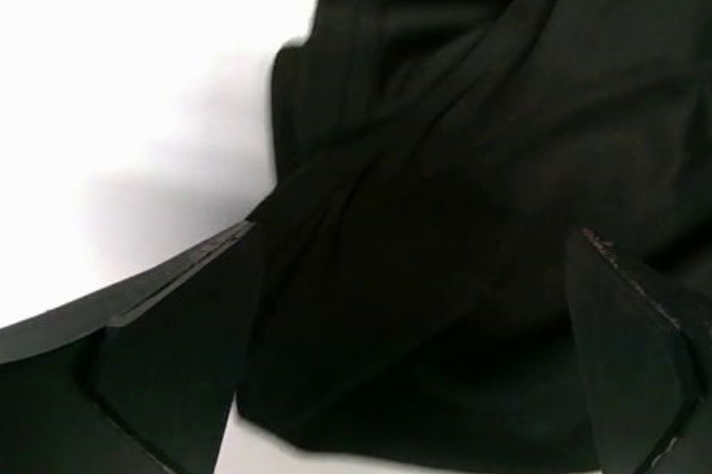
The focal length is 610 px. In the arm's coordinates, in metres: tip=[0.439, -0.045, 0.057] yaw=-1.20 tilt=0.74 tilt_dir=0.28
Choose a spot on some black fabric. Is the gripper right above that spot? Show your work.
Black fabric: at (691, 70)
Spot straight below the gripper: (405, 204)
Error right in the picture ≈ 0.085 m
Error up in the picture ≈ 0.041 m
Picture right, in the arm's axes = (cos(yaw), sin(yaw)) = (cos(-1.20), sin(-1.20)) = (0.362, -0.932)
Picture up, in the arm's axes = (-sin(yaw), cos(yaw)) = (0.932, 0.362)
Move = error right × picture right + error up × picture up = 0.085 × (0.362, -0.932) + 0.041 × (0.932, 0.362) = (0.069, -0.064) m
Target = tip + move = (0.439, -0.045) + (0.069, -0.064) = (0.508, -0.109) m
Length of the move = √(0.069² + (-0.064)²) = 0.094 m
Lined up (within 0.02 m)? 0.094 ≥ 0.02, so no
